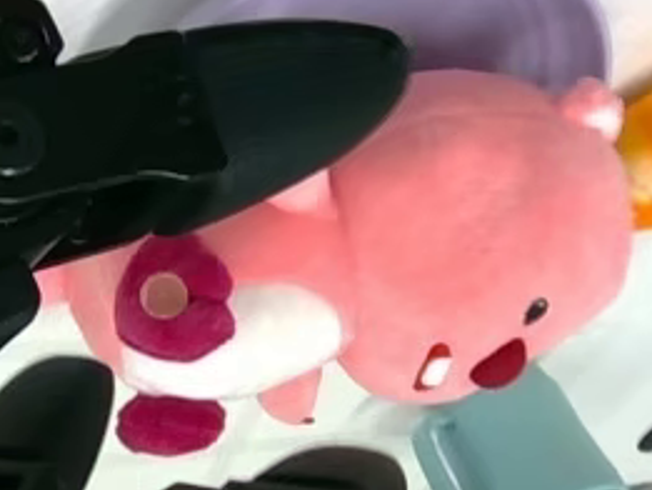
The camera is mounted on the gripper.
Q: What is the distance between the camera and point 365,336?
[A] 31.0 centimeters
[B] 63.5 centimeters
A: [A]
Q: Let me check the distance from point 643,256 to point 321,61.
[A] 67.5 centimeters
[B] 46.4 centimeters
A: [B]
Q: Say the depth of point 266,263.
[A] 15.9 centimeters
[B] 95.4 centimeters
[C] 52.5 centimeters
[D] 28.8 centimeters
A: [D]
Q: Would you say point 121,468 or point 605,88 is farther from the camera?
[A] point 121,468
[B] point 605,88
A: [A]
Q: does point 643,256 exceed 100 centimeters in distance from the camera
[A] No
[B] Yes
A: [A]
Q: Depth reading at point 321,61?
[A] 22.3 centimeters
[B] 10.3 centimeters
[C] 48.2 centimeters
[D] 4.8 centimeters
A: [B]
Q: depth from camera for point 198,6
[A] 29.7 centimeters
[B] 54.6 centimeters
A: [A]
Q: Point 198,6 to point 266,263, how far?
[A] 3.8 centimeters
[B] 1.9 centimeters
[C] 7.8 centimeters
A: [C]
